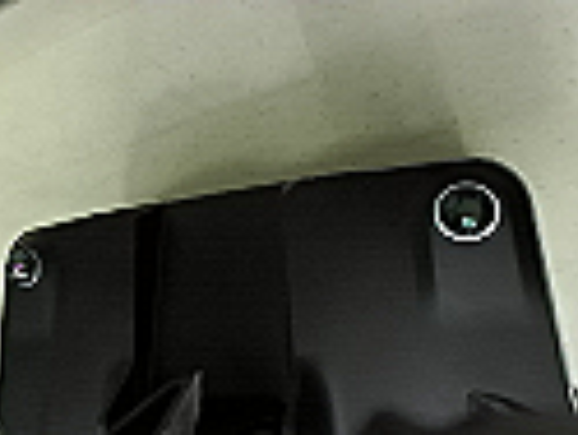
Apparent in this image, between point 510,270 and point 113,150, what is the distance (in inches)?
30.18

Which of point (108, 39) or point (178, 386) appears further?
point (108, 39)

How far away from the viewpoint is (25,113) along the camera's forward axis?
3.097 ft

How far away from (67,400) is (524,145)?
71.8 cm

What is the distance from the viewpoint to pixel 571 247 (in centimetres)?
61.1

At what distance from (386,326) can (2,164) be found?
97.9 centimetres

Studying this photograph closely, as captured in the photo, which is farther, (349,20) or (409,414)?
(349,20)

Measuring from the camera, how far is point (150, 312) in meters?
0.500

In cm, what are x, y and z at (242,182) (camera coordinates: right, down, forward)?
(-8.6, -6.5, 77.0)

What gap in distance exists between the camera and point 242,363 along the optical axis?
1.487ft

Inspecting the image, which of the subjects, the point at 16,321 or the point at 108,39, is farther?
the point at 108,39

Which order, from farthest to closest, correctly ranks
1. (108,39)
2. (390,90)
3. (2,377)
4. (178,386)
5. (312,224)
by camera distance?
(108,39) → (390,90) → (2,377) → (312,224) → (178,386)

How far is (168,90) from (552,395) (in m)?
0.775

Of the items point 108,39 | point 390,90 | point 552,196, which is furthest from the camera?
point 108,39

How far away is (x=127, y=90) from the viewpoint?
0.861 m

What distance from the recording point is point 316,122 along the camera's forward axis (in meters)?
0.741

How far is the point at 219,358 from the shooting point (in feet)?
1.528

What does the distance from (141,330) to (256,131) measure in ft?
1.395

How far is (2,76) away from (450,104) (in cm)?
101.1

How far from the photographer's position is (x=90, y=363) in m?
0.488

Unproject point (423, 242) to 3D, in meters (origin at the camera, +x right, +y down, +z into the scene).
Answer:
(0.124, 0.024, 0.396)

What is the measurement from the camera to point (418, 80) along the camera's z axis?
69.6 centimetres

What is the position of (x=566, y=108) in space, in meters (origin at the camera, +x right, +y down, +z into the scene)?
(0.405, -0.160, 0.633)
